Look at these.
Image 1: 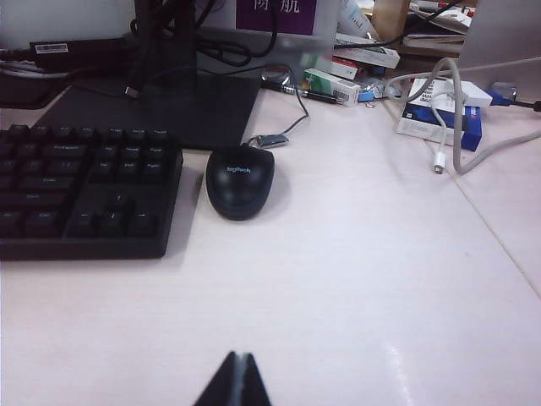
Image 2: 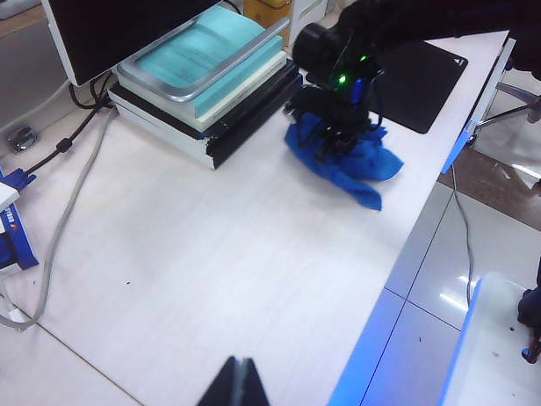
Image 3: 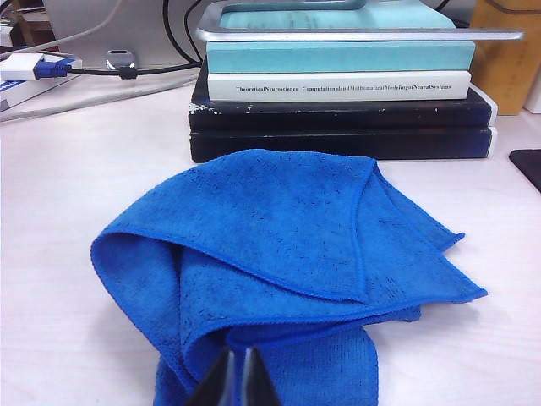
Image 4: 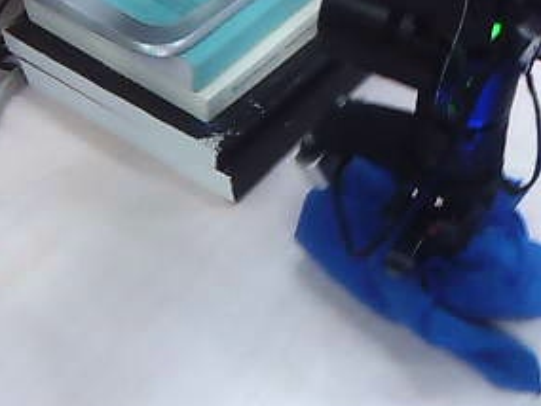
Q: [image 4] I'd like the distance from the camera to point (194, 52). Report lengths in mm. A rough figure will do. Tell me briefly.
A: It's about 640 mm away.
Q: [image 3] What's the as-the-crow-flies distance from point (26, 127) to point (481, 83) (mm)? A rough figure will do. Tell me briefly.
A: 521 mm
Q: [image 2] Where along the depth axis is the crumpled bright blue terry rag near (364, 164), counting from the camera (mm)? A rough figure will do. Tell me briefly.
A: It's 652 mm away.
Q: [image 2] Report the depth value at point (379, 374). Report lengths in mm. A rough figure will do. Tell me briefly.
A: I'd say 1236 mm.
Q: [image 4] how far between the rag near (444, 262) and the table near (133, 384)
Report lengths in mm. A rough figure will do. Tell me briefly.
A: Looks like 221 mm.
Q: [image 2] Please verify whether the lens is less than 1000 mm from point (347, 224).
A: yep
